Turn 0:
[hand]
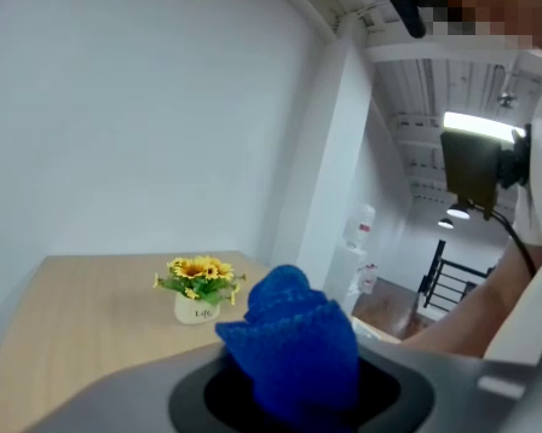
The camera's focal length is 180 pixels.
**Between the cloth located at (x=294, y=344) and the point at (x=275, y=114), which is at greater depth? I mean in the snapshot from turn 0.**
point at (x=275, y=114)

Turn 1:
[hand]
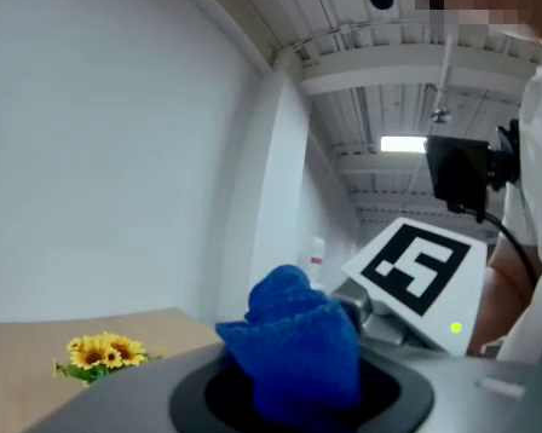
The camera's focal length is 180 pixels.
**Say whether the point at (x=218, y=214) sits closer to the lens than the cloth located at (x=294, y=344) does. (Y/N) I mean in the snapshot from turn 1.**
N

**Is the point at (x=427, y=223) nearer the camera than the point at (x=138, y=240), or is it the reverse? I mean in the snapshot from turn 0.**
point at (x=138, y=240)

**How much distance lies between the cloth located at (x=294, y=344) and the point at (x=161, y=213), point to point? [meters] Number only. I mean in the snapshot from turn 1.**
0.90

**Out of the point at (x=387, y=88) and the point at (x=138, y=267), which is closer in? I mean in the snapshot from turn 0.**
point at (x=138, y=267)

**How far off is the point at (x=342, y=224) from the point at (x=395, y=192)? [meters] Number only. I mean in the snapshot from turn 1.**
1.53

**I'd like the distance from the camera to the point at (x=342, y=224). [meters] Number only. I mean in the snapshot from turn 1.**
3.35

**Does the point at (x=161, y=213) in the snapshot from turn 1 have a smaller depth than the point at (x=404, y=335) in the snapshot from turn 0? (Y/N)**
Y

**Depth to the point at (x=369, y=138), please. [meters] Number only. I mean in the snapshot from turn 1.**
2.30

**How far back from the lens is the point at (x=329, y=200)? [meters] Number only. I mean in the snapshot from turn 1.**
2.67

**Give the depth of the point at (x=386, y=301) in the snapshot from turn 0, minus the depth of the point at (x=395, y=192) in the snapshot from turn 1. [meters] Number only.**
-1.06

